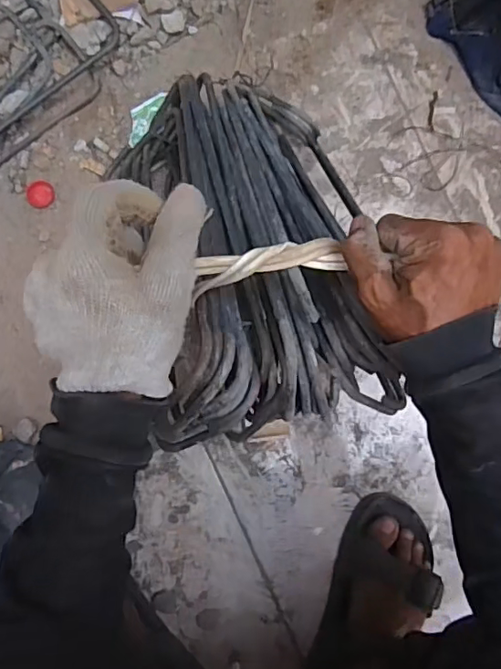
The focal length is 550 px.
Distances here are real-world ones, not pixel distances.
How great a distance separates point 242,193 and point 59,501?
0.999 feet

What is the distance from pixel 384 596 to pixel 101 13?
0.73 m

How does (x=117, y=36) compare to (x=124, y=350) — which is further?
(x=117, y=36)

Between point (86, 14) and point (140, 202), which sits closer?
point (140, 202)

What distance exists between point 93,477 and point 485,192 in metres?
0.60

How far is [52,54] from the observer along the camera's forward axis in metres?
0.65

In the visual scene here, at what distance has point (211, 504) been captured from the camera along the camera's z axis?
0.64m

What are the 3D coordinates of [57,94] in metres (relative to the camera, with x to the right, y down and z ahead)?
(-0.229, -0.283, 0.649)

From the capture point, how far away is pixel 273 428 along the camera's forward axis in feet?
2.12

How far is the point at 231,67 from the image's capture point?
0.67 metres

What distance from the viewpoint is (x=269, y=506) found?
64.4 centimetres

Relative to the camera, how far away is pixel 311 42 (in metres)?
0.69

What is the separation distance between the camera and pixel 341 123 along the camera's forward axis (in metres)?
0.68

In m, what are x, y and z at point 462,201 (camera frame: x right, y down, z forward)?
(0.263, -0.165, 0.684)

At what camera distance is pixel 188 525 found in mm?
633

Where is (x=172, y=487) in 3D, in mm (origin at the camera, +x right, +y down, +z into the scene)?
(-91, 179, 634)

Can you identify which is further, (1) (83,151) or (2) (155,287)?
(1) (83,151)

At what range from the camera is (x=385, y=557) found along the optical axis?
0.61 metres

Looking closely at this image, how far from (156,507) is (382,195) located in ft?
1.52

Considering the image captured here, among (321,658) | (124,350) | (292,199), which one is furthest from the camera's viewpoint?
(321,658)

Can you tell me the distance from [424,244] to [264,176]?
0.739 ft

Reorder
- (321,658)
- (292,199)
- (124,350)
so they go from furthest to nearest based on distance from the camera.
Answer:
1. (321,658)
2. (292,199)
3. (124,350)

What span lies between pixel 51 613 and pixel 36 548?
0.114 ft
